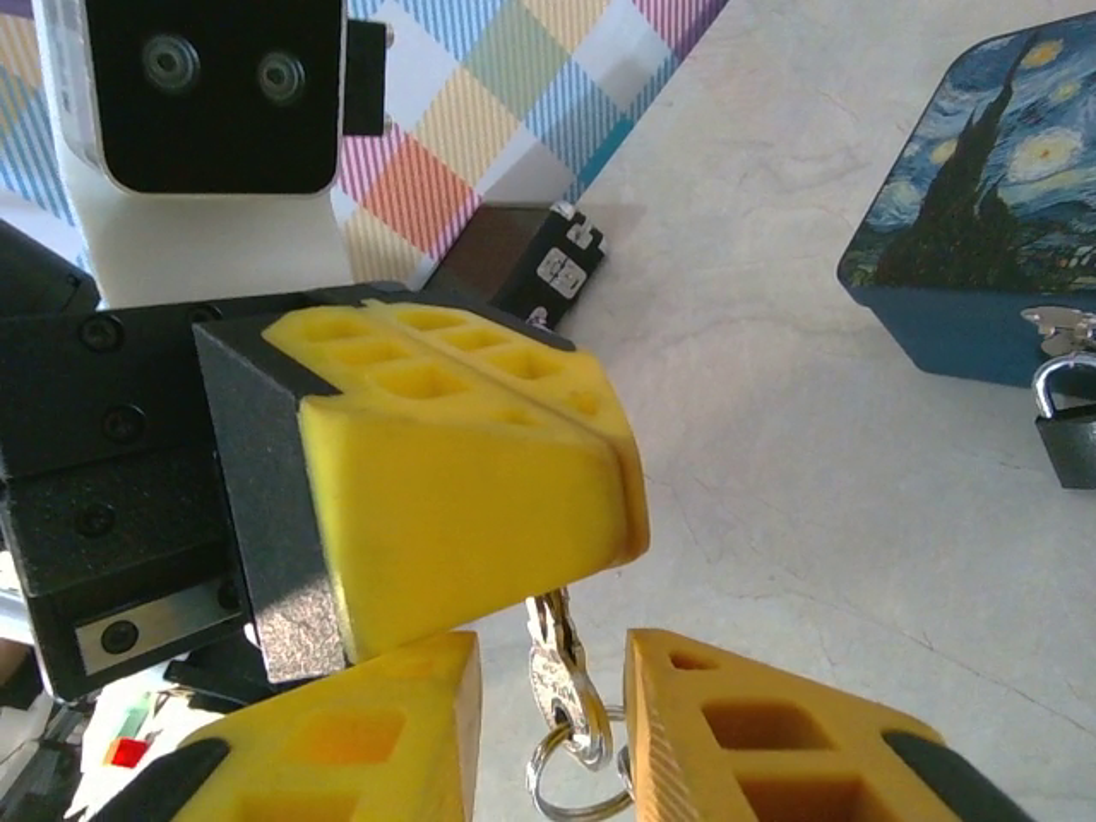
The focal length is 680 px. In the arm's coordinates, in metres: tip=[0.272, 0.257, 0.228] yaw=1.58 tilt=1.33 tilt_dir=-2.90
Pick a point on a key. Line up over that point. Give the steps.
Key: at (552, 658)
Going straight down, the gripper lands at: (550, 667)
Error right in the picture ≈ 0.000 m
Error up in the picture ≈ 0.001 m
Picture right, in the arm's axes = (cos(yaw), sin(yaw)) = (cos(1.58), sin(1.58)) = (-0.009, 1.000)
Picture up, in the arm's axes = (-sin(yaw), cos(yaw)) = (-1.000, -0.009)
Move = error right × picture right + error up × picture up = 0.000 × (-0.009, 1.000) + 0.001 × (-1.000, -0.009) = (-0.001, 0.000) m
Goal = tip + move = (0.272, 0.257) + (-0.001, 0.000) = (0.271, 0.257) m
Distance to move = √((-0.001)² + 0.000²) = 0.001 m
Lined up to begin with (within 0.02 m)? 0.001 < 0.02, so yes
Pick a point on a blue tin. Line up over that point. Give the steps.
Blue tin: at (976, 206)
Going straight down, the gripper lands at: (550, 667)
Error right in the picture ≈ 0.096 m
Error up in the picture ≈ 0.191 m
Picture right, in the arm's axes = (cos(yaw), sin(yaw)) = (cos(1.58), sin(1.58)) = (-0.009, 1.000)
Picture up, in the arm's axes = (-sin(yaw), cos(yaw)) = (-1.000, -0.009)
Move = error right × picture right + error up × picture up = 0.096 × (-0.009, 1.000) + 0.191 × (-1.000, -0.009) = (-0.192, 0.094) m
Goal = tip + move = (0.272, 0.257) + (-0.192, 0.094) = (0.080, 0.351) m
Distance to move = √((-0.192)² + 0.094²) = 0.214 m
Lined up to begin with (within 0.02 m)? 0.214 ≥ 0.02, so no
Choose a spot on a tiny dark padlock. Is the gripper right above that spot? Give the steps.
Tiny dark padlock: at (1066, 434)
Going straight down, the gripper lands at: (550, 667)
Error right in the picture ≈ 0.077 m
Error up in the picture ≈ 0.121 m
Picture right, in the arm's axes = (cos(yaw), sin(yaw)) = (cos(1.58), sin(1.58)) = (-0.009, 1.000)
Picture up, in the arm's axes = (-sin(yaw), cos(yaw)) = (-1.000, -0.009)
Move = error right × picture right + error up × picture up = 0.077 × (-0.009, 1.000) + 0.121 × (-1.000, -0.009) = (-0.122, 0.076) m
Goal = tip + move = (0.272, 0.257) + (-0.122, 0.076) = (0.150, 0.333) m
Distance to move = √((-0.122)² + 0.076²) = 0.144 m
Lined up (within 0.02 m)? 0.144 ≥ 0.02, so no
